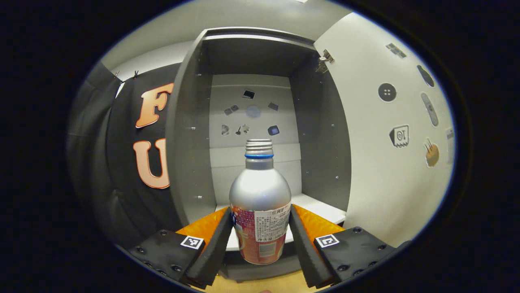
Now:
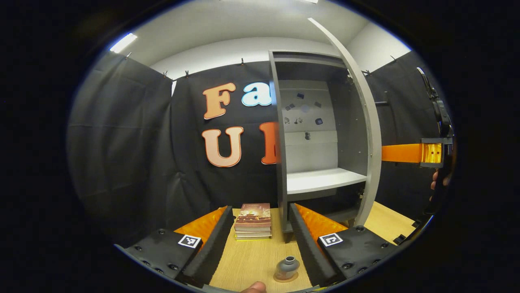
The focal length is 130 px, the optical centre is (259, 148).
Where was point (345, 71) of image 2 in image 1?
[315, 54]
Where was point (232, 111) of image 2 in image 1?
[166, 118]
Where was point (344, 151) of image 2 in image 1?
[311, 173]
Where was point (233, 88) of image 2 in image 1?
[173, 88]
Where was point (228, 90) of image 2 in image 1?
[166, 92]
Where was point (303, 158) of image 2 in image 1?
hidden
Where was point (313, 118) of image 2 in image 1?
[266, 126]
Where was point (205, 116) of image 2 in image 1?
[137, 124]
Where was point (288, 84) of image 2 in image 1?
[233, 79]
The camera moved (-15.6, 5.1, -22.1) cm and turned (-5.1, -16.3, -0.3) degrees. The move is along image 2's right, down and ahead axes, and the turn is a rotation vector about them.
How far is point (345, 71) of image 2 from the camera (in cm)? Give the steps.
Match in image 1: (315, 54)
Lens distortion: too large to triangulate
Depth by eye ≈ 41.4 cm
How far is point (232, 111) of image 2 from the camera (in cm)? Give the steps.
Match in image 1: (166, 118)
Lens distortion: too large to triangulate
Depth by eye ≈ 93.0 cm
